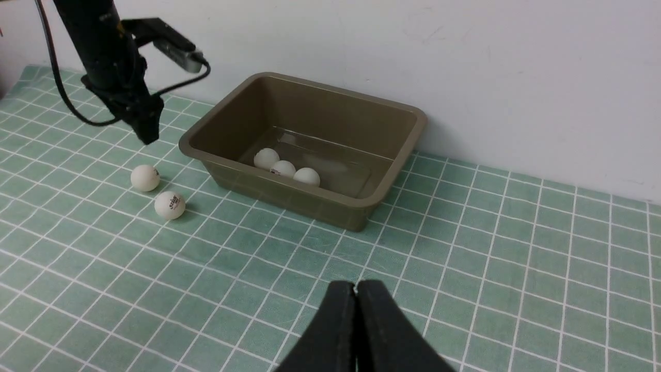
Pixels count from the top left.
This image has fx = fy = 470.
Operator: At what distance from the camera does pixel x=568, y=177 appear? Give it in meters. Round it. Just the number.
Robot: 0.70
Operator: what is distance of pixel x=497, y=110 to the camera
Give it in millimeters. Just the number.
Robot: 670
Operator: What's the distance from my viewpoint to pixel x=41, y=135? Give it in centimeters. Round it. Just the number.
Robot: 83
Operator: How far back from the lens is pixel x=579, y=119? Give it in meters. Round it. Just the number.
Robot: 0.63
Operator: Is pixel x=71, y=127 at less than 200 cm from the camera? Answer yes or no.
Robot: yes
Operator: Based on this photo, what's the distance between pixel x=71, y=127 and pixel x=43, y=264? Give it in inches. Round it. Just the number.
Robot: 13
